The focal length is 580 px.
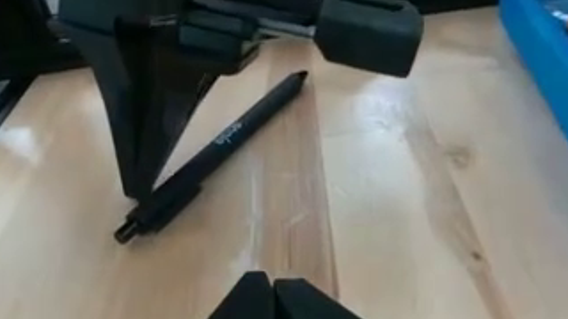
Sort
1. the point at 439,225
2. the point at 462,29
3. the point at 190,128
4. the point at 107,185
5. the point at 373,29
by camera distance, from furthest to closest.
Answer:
the point at 462,29, the point at 190,128, the point at 107,185, the point at 439,225, the point at 373,29

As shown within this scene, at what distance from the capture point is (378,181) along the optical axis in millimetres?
232

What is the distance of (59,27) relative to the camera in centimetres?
19.9

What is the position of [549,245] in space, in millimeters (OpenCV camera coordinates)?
(83, 28, 193)

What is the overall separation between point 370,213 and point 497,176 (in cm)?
5.0

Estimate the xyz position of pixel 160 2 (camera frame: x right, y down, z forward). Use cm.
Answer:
(-3.1, -3.9, 14.2)

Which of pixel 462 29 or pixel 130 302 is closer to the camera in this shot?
pixel 130 302

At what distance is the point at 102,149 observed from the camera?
0.283 metres

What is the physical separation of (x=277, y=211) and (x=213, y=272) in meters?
0.038

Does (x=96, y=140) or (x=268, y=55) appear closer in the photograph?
(x=96, y=140)

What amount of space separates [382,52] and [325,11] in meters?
0.022

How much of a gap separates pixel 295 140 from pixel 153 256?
3.50 inches

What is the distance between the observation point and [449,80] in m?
0.294

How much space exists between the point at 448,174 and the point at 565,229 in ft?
0.153

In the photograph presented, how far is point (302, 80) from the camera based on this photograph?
0.310 m

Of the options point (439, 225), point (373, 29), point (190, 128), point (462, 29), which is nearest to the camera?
point (373, 29)

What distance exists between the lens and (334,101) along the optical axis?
29.1 centimetres

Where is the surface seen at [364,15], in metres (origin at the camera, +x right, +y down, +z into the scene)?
(0.024, -0.045, 0.189)

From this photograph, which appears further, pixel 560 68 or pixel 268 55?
pixel 268 55

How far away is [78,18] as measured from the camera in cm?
19.5

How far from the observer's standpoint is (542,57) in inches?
9.89

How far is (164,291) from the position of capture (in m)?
0.194

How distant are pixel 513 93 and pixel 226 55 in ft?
0.474
